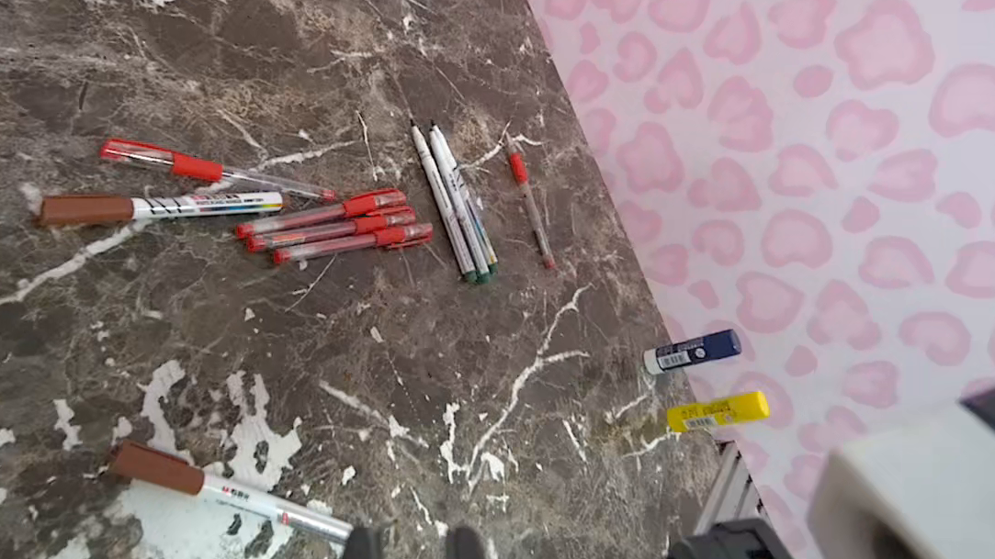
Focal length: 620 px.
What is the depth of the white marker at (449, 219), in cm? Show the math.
True size ≈ 13.0 cm
Endpoints: (414, 125), (472, 281)
Size in the image = √((472 − 414)² + (281 − 125)²) = 166 px
Depth = focal length × true size ÷ size in the image = 620 × 13.0 ÷ 166 = 48.6 cm
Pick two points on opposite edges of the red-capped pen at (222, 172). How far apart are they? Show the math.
True size ≈ 14.7 cm
Endpoints: (102, 145), (336, 199)
Size in the image = √((336 − 102)² + (199 − 145)²) = 240 px
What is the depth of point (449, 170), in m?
0.525
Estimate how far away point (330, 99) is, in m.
0.462
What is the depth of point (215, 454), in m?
0.306
